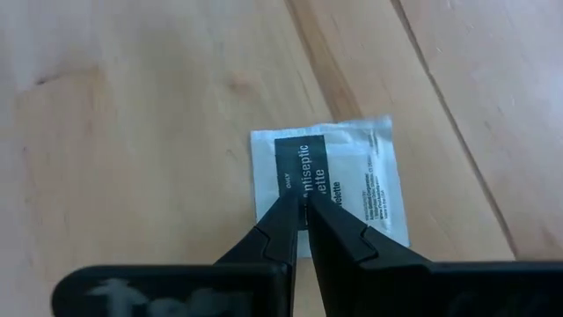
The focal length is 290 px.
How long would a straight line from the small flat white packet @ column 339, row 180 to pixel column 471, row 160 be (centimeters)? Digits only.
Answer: 5.1
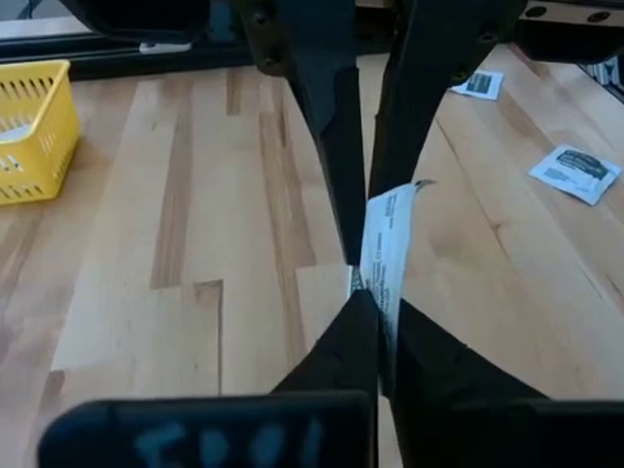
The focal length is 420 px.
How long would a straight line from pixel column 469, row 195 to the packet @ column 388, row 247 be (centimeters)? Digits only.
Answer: 21.8
